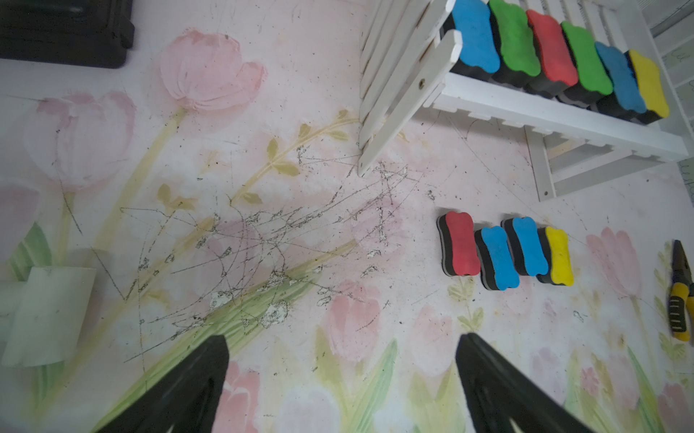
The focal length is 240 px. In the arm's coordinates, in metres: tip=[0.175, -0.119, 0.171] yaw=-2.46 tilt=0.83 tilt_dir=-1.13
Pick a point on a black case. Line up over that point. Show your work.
Black case: at (73, 32)
Spot straight below the gripper: (301, 318)
Error right in the picture ≈ -0.217 m
Error up in the picture ≈ 0.225 m
Picture right, in the arm's axes = (cos(yaw), sin(yaw)) = (cos(-2.46), sin(-2.46)) = (-0.777, -0.630)
Picture up, in the arm's axes = (-sin(yaw), cos(yaw)) = (0.630, -0.777)
Move = error right × picture right + error up × picture up = -0.217 × (-0.777, -0.630) + 0.225 × (0.630, -0.777) = (0.310, -0.038) m
New position = tip + move = (0.175, -0.119) + (0.310, -0.038) = (0.485, -0.157) m
Length of the move = √(0.310² + (-0.038)²) = 0.312 m
Lined up before the move (within 0.02 m)? 0.312 ≥ 0.02, so no
